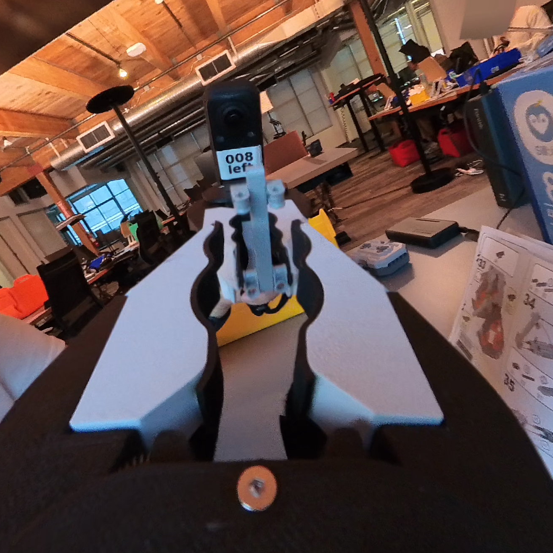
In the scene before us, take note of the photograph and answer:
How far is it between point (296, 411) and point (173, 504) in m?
0.34

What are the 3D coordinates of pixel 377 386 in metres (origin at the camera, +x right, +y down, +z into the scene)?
(0.020, 0.022, 0.072)

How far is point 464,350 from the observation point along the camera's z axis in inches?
12.72

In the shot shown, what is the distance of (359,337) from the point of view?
0.08m

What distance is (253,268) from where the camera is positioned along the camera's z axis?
7.02 inches

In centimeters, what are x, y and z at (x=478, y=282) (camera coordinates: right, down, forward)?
(18.2, 0.4, 31.5)

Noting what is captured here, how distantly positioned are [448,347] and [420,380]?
1.3 centimetres

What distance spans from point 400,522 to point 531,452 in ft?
0.10

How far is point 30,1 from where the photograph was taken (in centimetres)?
230.1

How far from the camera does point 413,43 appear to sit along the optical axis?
288.8 cm

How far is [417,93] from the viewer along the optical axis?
343.5 centimetres

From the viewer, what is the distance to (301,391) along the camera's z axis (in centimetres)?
7.9

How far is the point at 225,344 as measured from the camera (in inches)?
23.24

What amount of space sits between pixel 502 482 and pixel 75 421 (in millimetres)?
74

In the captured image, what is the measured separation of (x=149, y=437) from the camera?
65 mm

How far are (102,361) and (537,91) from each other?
23.4 cm

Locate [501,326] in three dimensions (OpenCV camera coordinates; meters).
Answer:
(0.166, 0.035, 0.261)
